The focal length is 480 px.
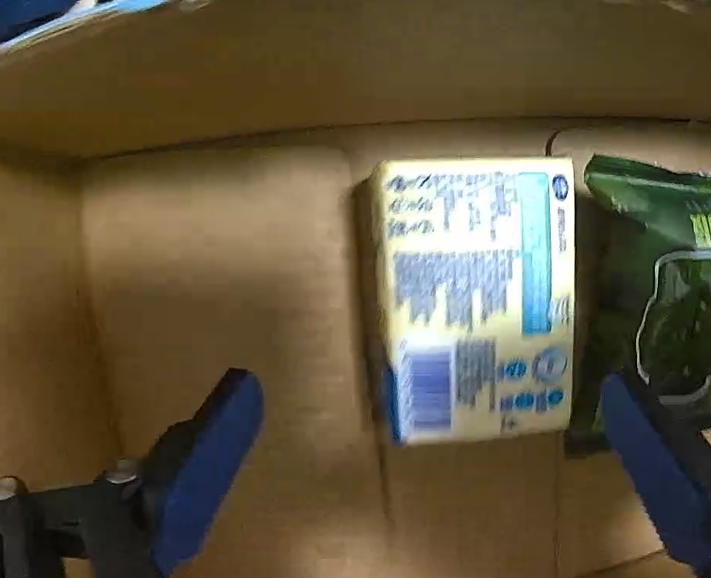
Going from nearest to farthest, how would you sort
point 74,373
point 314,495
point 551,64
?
1. point 551,64
2. point 74,373
3. point 314,495

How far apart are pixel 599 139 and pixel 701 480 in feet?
0.478

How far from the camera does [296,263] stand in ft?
0.581

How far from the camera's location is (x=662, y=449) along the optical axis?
0.078 meters

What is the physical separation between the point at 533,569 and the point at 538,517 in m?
0.033

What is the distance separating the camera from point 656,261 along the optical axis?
133 millimetres

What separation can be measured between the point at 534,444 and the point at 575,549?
7.1 cm

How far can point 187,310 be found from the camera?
0.179m

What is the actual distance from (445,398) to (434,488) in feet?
0.237

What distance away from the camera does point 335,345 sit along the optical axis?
0.597 feet

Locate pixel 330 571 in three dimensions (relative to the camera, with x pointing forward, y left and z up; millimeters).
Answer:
(196, 16, -134)

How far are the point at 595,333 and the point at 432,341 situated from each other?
0.068 m

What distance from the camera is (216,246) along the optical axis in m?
0.176

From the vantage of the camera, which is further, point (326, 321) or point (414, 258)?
point (326, 321)

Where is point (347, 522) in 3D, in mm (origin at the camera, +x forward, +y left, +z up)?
(193, 7, -104)

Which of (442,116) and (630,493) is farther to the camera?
(630,493)

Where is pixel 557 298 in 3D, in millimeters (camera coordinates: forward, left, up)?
(135, -61, -4)

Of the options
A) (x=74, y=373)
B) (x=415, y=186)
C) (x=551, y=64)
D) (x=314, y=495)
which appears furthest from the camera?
(x=314, y=495)

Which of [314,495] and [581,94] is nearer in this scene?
[581,94]

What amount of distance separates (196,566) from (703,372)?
239 mm

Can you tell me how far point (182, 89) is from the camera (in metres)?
0.111

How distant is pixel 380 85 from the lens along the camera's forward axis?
0.402 feet

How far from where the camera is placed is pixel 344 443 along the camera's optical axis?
18.8 centimetres
